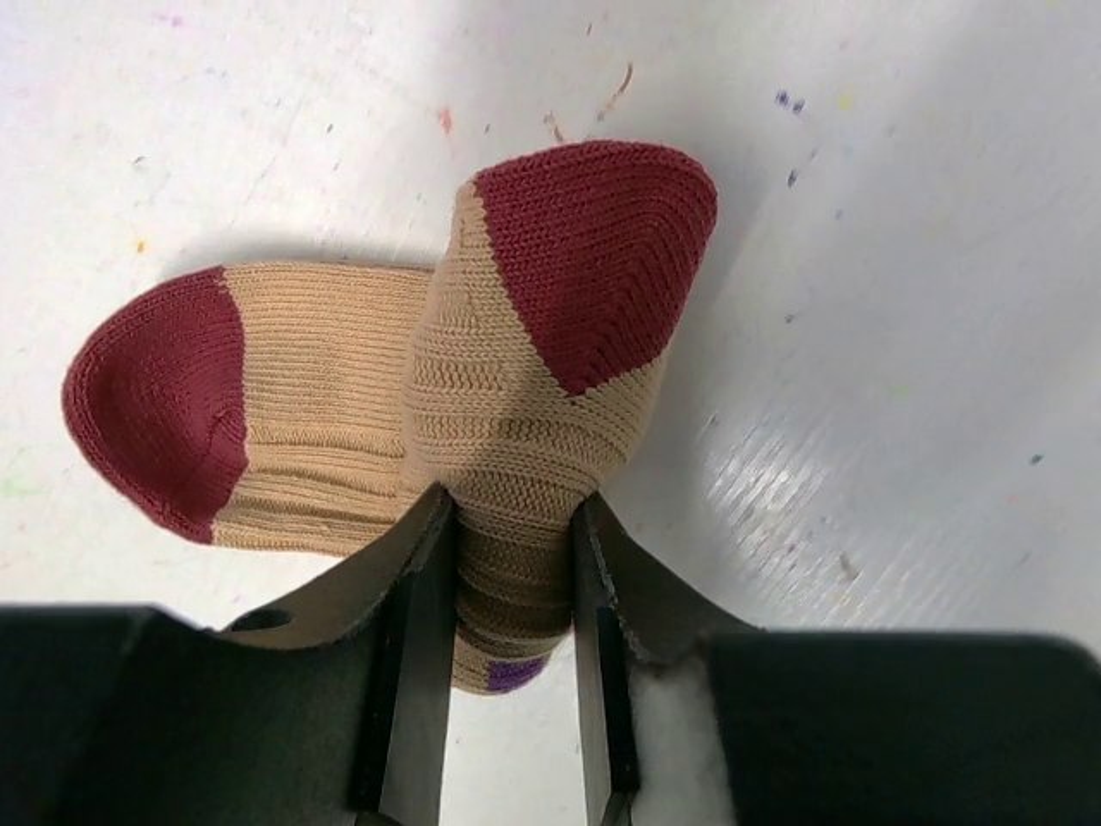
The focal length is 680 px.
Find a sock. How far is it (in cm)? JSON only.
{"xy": [563, 276], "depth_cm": 11.3}
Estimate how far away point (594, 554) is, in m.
0.101
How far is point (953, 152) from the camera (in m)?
0.142
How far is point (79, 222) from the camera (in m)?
0.186
